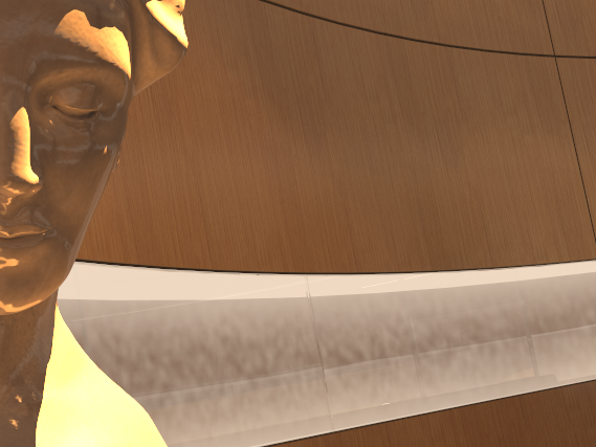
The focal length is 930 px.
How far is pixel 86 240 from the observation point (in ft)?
5.88

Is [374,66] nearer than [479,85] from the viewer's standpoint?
Yes

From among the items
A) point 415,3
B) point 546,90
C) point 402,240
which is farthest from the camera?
point 546,90

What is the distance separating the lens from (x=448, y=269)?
9.04 ft

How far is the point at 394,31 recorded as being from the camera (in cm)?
290

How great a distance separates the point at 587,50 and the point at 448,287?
119 centimetres

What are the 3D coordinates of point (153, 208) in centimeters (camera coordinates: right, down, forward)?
(-30, -3, 199)

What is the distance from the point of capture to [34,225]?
469mm

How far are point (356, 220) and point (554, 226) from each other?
87 centimetres

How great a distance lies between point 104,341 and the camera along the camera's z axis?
1763 millimetres

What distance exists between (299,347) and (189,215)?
440 mm

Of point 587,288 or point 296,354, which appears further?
point 587,288

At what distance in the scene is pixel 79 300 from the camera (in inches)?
68.4

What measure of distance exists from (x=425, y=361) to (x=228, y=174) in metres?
0.81

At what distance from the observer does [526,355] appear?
113 inches

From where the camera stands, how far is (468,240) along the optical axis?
285 centimetres

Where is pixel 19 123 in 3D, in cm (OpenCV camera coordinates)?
(-13, -5, 45)

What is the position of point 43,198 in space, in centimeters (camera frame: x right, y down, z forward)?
(-12, -1, 47)

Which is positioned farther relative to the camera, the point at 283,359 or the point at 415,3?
the point at 415,3

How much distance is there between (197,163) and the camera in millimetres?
2152

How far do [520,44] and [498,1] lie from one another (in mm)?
165

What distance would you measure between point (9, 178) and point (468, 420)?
2.35 meters

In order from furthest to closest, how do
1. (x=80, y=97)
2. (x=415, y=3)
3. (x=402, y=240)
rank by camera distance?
(x=415, y=3) > (x=402, y=240) > (x=80, y=97)
